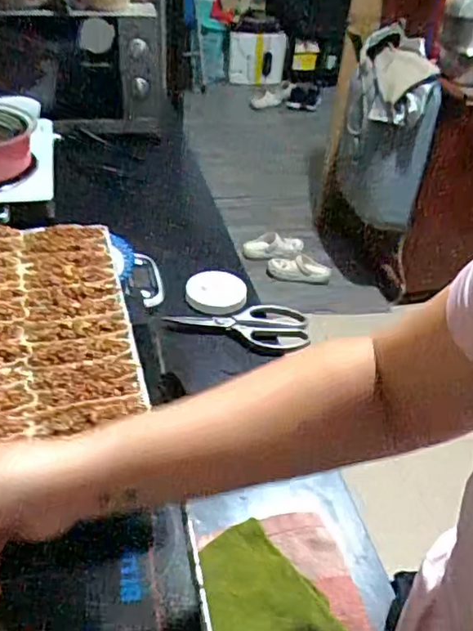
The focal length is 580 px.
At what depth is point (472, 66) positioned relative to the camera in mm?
1873

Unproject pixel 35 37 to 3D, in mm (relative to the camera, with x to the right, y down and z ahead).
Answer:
(-430, -591, 1276)

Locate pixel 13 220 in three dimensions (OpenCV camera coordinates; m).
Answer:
(-0.392, -0.166, 1.025)

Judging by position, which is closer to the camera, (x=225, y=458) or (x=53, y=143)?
(x=225, y=458)

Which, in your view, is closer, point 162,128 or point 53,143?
point 53,143

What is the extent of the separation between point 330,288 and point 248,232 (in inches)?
16.37

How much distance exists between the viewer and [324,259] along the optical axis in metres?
2.556

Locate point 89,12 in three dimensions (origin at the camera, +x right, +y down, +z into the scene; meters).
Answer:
(-0.297, -0.607, 1.213)

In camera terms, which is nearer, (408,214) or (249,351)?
(249,351)

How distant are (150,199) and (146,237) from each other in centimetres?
9.7

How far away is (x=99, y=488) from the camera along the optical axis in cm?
32.0

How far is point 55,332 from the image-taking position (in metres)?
0.595

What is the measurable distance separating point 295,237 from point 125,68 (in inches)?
58.33

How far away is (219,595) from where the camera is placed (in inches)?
19.59

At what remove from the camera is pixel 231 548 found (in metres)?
0.540

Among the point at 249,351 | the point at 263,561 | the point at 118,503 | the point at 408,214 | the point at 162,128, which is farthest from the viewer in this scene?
the point at 408,214

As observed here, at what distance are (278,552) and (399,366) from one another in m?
0.260

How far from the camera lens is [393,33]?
1938 mm

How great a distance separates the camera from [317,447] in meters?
0.387

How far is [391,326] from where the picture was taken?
2.279 metres

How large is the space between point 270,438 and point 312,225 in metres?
2.480

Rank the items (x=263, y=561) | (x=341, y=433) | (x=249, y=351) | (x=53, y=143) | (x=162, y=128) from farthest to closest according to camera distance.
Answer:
1. (x=162, y=128)
2. (x=53, y=143)
3. (x=249, y=351)
4. (x=263, y=561)
5. (x=341, y=433)

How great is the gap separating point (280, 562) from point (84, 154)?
103.1 cm
